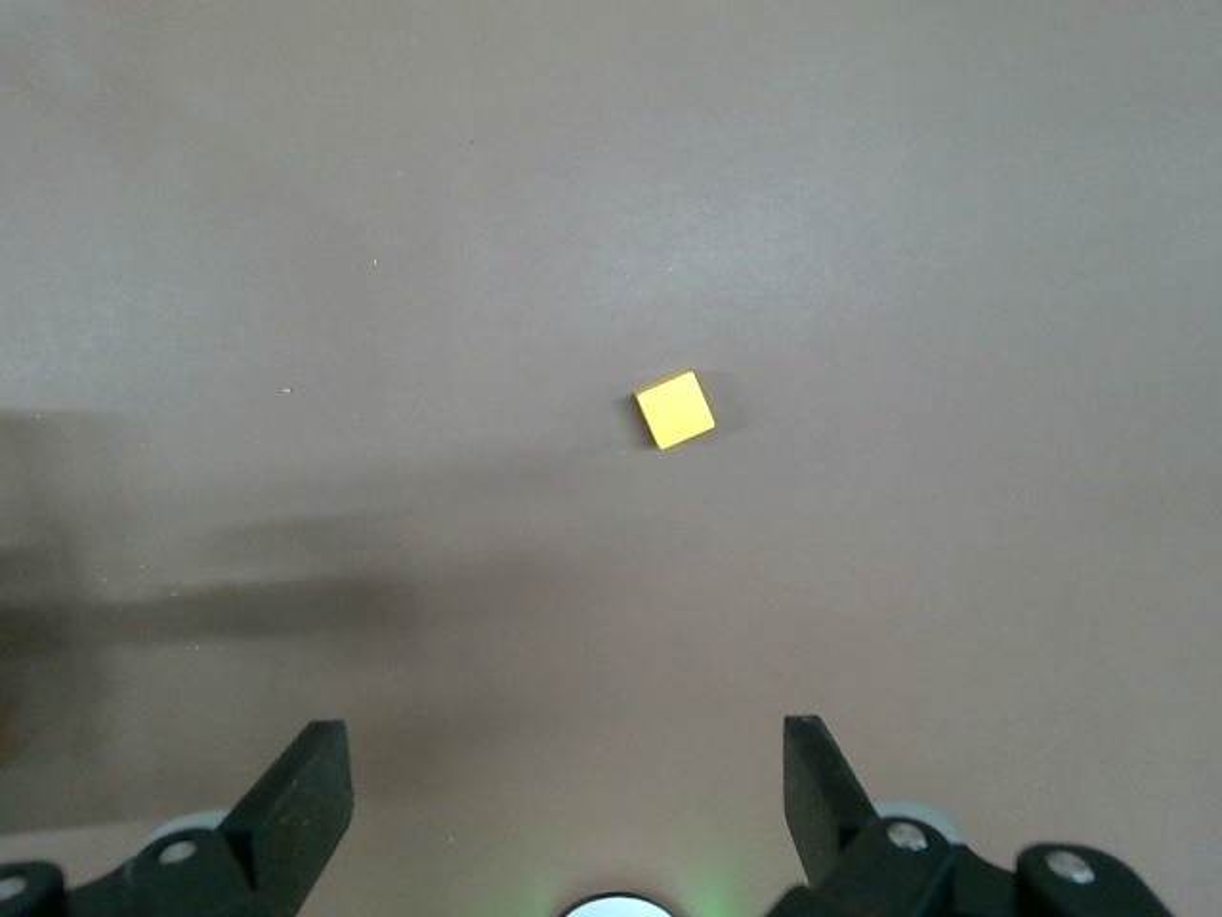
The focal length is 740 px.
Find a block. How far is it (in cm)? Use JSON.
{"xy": [676, 411], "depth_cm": 61.6}
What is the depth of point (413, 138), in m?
0.616
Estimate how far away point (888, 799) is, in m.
0.716
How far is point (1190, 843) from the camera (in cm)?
72.7
